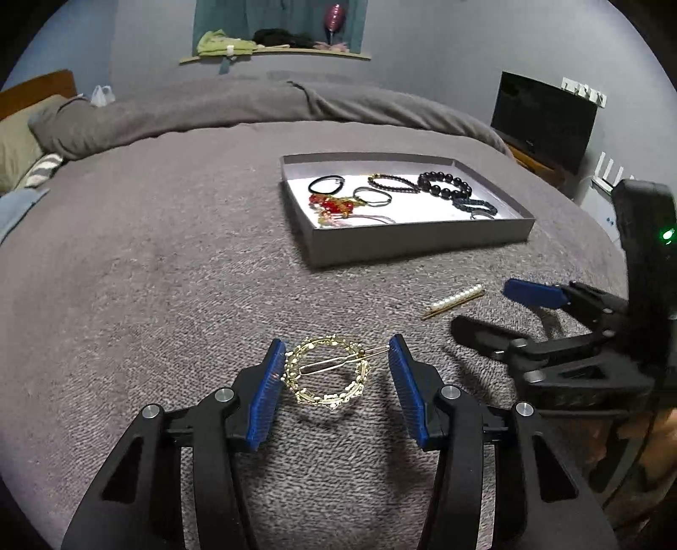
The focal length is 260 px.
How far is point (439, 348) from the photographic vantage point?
156 millimetres

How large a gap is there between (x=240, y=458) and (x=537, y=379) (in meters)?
0.135

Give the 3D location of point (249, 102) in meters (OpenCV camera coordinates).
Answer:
(-0.254, -0.503, 0.587)

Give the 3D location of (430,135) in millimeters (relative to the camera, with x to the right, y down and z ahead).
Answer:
(272, -426, 655)

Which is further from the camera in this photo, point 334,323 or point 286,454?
point 334,323

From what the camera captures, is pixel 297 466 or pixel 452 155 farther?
pixel 452 155

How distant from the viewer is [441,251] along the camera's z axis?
234 millimetres

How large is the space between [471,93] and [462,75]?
0.225 meters

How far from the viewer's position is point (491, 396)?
129 millimetres

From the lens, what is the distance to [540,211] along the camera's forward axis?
35.8 cm

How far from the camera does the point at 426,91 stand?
199.1cm

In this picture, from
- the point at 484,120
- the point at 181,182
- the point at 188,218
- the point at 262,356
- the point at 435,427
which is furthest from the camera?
the point at 484,120

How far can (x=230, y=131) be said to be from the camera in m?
0.540

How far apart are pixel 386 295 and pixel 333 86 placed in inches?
29.92

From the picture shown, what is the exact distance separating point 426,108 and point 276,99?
47.7 centimetres

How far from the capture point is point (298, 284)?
193 mm

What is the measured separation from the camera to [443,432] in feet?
0.200

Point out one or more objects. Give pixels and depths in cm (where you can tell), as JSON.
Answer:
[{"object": "black screen", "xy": [543, 119]}, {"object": "tray", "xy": [415, 246], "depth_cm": 21.9}, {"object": "pearl hairpin", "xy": [456, 297], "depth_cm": 18.8}, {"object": "round gold hair clip", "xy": [328, 398]}]
